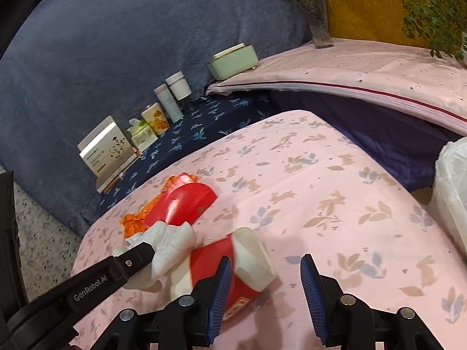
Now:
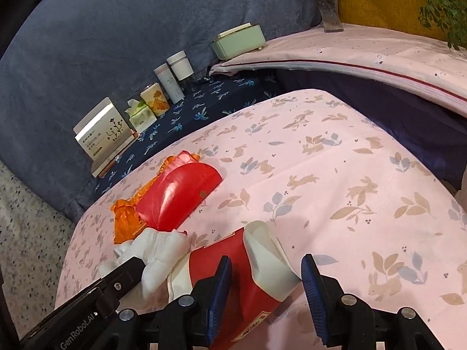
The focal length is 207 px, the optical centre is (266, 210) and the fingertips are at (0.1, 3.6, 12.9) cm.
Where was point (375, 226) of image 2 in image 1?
[341, 231]
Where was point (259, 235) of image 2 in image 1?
[244, 240]
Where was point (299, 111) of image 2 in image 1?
[285, 133]
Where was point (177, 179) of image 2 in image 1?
[179, 196]
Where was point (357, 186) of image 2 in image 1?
[328, 199]
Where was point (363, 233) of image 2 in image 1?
[330, 237]
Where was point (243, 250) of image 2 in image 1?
[229, 251]
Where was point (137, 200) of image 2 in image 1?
[144, 215]
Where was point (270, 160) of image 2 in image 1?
[257, 179]
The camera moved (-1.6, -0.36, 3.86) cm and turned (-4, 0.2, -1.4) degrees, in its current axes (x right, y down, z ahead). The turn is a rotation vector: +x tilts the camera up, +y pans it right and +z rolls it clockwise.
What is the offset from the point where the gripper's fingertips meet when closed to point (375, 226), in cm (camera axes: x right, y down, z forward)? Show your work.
Match in image 1: (341, 231)
Lens distortion: too large to triangulate
Depth by eye: about 14.0 cm
Right of the camera: about 8.3 cm
Down from the camera: about 1.1 cm
Offset = (right, down, depth) - fingertips = (8.3, 1.1, 14.0) - (0.1, 3.6, 12.9) = (8.2, -2.5, 1.1) cm
If I closed now, would that point be between the fingertips? no
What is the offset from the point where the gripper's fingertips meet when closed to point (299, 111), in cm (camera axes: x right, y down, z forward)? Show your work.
Match in image 1: (285, 133)
Lens distortion: too large to triangulate
Depth by eye: about 27.5 cm
Right of the camera: about 4.9 cm
Down from the camera: about -14.5 cm
Offset = (right, down, depth) - fingertips = (4.9, -14.5, 27.5) - (0.1, 3.6, 12.9) = (4.8, -18.1, 14.6) cm
If I closed now, would that point be between the fingertips? no
